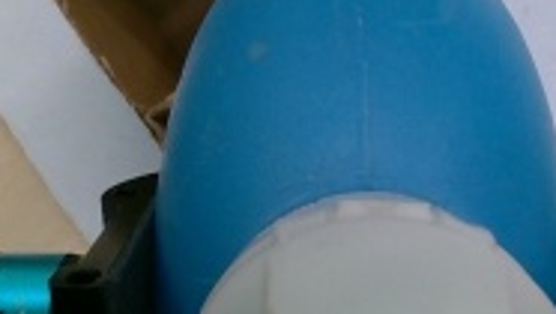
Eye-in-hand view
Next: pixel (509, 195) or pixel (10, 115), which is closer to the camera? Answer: Pixel (509, 195).
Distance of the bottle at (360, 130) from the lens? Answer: ~8.2 cm.
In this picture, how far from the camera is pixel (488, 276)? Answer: ~6.3 cm.
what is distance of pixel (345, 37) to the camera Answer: ~8.9 cm.
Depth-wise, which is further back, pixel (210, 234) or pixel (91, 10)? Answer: Pixel (91, 10).
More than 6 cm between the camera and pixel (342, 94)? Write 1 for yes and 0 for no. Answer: 1
